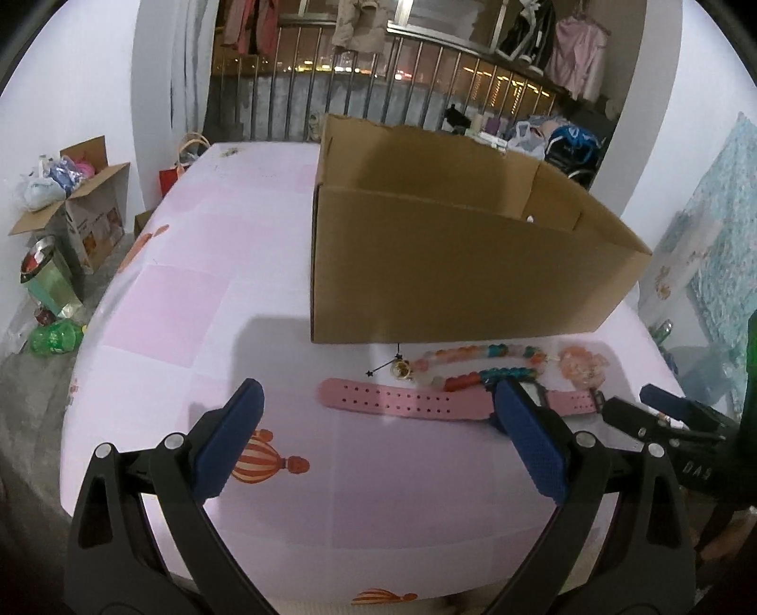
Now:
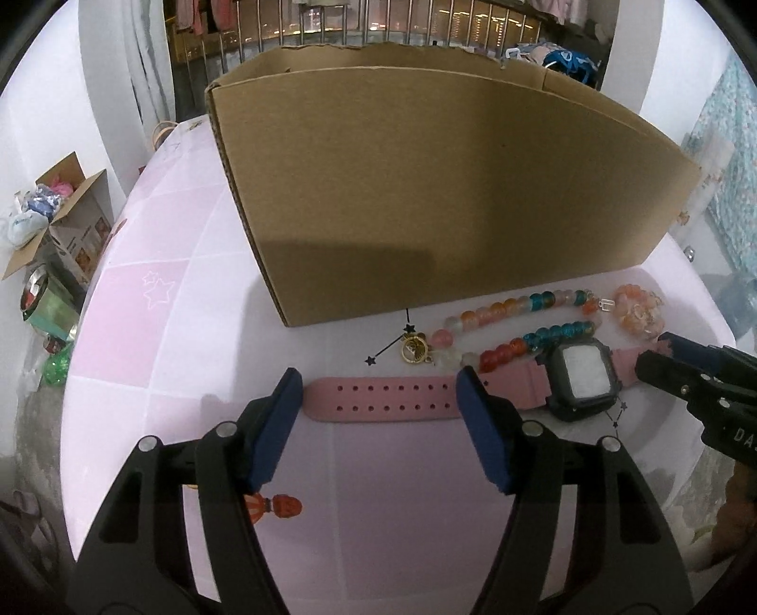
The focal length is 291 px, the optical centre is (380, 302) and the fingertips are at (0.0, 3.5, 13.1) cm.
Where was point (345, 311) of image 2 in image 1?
[358, 338]
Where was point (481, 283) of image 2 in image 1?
[458, 332]
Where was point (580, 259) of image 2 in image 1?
[537, 324]
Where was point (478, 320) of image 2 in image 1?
[448, 356]
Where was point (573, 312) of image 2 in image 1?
[522, 361]
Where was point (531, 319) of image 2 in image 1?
[487, 361]
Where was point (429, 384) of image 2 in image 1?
[408, 394]
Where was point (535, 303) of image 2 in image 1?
[492, 351]
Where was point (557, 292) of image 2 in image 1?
[510, 345]
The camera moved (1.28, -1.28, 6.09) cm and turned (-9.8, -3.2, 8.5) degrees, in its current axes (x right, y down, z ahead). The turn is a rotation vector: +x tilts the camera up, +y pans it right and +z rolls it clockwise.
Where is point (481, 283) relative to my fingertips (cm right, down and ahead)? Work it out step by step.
In image 1: (458, 332)
Lens distortion: too large to triangulate
Depth ≈ 14.8 cm
Right of the camera ≈ 5.4 cm
Down from the camera ≈ -1.0 cm
Offset = (right, down, depth) - fingertips = (5.4, -1.0, 14.8) - (0.0, 3.5, 13.1) = (5.4, -4.5, 1.7) cm
Between the fingers? no
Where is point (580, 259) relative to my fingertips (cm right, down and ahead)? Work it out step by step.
In image 1: (537, 324)
Lens distortion: too large to triangulate
Depth ≈ 15.2 cm
Right of the camera ≈ 12.7 cm
Down from the camera ≈ -2.7 cm
Offset = (right, down, depth) - fingertips = (12.7, -2.7, 15.2) - (0.0, 3.5, 13.1) = (12.7, -6.2, 2.1) cm
Between the fingers? no
